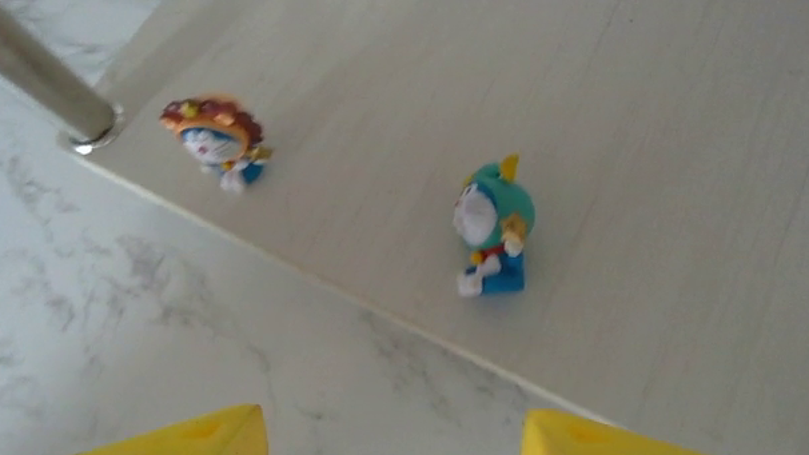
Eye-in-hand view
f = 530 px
1. With y measured downward from the top of the image, whose center has the higher y number, the teal-capped figurine located at (x=493, y=214) or the orange-topped figurine located at (x=214, y=127)?
the teal-capped figurine
2. If the orange-topped figurine located at (x=214, y=127) were knocked straight sideways toward the farther of the photo's left and right edges, which edge would it head for, left or right?
right
3. If the picture were flipped upside down, would the teal-capped figurine located at (x=493, y=214) be below the orange-topped figurine located at (x=214, y=127)?
no
4. In the horizontal range covered by the orange-topped figurine located at (x=214, y=127) and the teal-capped figurine located at (x=493, y=214), is the teal-capped figurine located at (x=493, y=214) at the right or left end?
right
